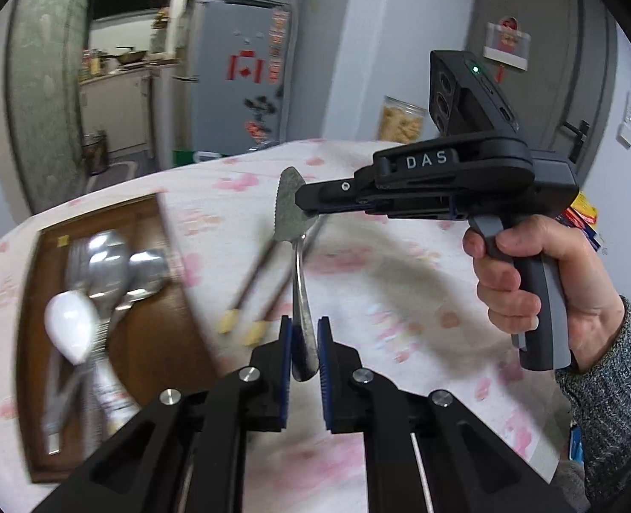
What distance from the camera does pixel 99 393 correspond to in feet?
0.35

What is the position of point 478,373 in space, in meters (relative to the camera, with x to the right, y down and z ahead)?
(0.156, 0.110, 0.195)

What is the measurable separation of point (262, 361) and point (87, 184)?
6.623 feet

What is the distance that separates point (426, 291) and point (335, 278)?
0.337 feet

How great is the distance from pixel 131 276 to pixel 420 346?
0.842 feet

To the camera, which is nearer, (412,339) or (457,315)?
(412,339)

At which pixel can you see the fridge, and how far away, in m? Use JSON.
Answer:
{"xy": [239, 70], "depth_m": 0.746}

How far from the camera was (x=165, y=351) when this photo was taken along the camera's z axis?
15.6 centimetres

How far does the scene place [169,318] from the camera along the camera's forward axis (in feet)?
0.57

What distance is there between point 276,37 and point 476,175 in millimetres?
1020

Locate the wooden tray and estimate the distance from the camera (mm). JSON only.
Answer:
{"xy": [149, 317], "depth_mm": 171}

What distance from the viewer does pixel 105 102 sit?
1232mm

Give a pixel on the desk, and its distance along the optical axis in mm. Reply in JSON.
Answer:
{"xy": [392, 274], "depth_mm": 275}

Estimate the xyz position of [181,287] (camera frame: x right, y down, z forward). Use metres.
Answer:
(-0.109, 0.026, 0.193)

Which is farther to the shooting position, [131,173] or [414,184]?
[131,173]

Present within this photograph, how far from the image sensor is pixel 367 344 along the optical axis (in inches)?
8.14

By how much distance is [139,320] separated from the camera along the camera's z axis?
6.58 inches

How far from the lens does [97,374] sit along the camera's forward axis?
113 millimetres

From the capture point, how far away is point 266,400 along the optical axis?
7.1cm

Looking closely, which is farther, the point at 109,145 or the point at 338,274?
the point at 109,145
